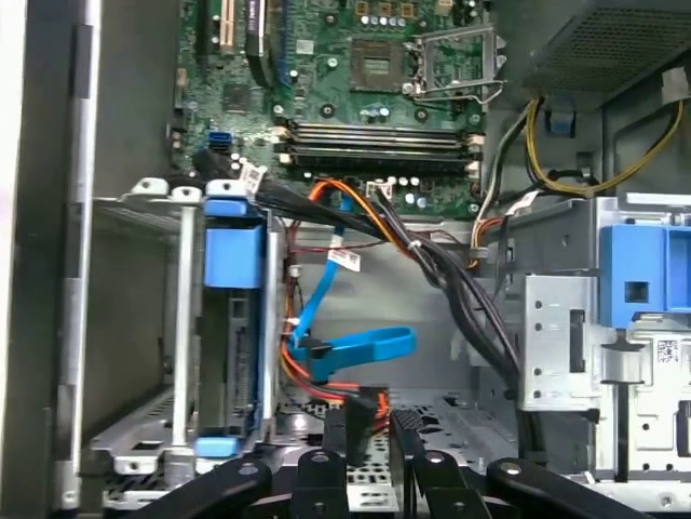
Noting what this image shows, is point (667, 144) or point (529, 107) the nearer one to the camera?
point (667, 144)

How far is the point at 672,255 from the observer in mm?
189

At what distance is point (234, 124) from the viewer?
334mm

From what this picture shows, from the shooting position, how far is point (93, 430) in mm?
218

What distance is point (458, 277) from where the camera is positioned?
10.25 inches

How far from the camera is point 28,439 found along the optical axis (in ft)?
0.554

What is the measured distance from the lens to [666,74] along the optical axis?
0.275 m

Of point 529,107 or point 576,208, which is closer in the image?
point 576,208

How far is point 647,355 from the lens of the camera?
194mm

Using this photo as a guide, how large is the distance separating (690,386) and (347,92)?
0.288 m

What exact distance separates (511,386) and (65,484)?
0.210 metres

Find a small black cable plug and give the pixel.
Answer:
(368, 402)

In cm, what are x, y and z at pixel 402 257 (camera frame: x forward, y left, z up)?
(35.6, -4.8, 0.7)

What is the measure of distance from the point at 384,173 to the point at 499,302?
0.427 ft

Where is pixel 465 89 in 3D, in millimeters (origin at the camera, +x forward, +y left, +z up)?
(335, -96, 139)

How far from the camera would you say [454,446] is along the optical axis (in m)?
0.255

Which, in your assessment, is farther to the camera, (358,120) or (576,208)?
(358,120)

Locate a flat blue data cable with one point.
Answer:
(356,348)

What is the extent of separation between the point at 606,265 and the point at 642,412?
71 mm
